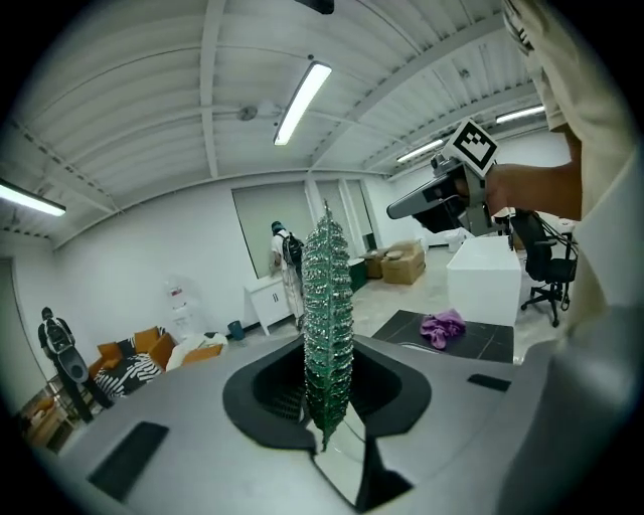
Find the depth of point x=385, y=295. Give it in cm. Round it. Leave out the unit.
243
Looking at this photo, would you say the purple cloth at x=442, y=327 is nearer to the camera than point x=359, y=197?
Yes.
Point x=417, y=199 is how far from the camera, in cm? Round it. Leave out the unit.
19
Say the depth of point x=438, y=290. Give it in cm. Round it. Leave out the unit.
201
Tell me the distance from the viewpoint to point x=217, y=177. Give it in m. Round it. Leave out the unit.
2.03
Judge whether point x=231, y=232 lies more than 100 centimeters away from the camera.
Yes.
